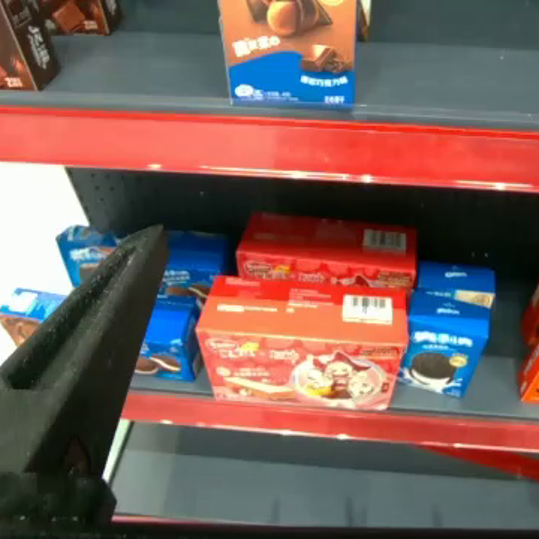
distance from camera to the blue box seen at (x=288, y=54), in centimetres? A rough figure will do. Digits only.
32

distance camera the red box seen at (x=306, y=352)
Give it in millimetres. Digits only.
558

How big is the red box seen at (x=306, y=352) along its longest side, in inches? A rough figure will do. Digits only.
9

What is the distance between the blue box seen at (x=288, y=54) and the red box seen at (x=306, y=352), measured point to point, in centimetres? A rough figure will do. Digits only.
33

